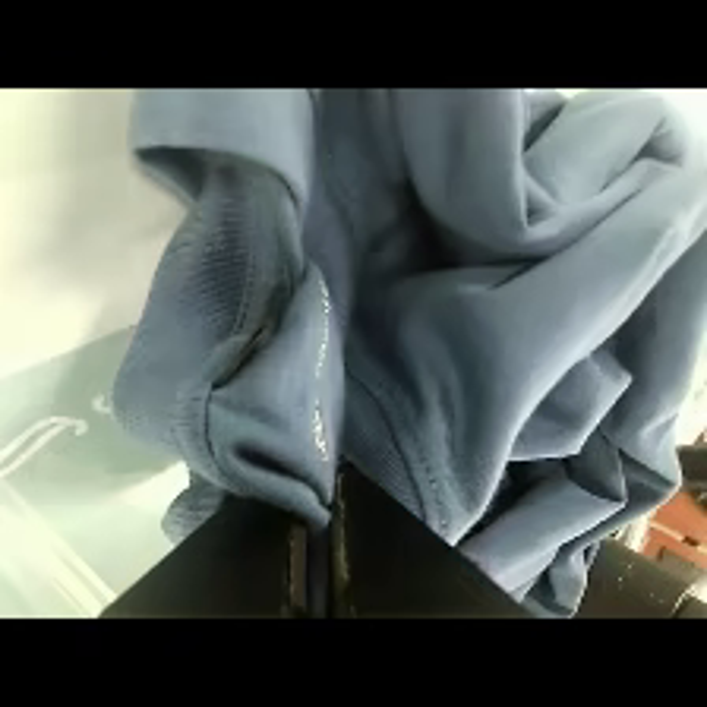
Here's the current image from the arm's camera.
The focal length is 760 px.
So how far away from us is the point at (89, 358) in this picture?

17.1 cm

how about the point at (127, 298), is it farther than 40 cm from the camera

no

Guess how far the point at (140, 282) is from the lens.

17.3 cm

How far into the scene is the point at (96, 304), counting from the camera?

16.6 cm

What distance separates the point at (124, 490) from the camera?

19.8 cm

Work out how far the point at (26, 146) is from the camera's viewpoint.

13.9 cm

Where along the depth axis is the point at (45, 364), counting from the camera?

16.3 cm

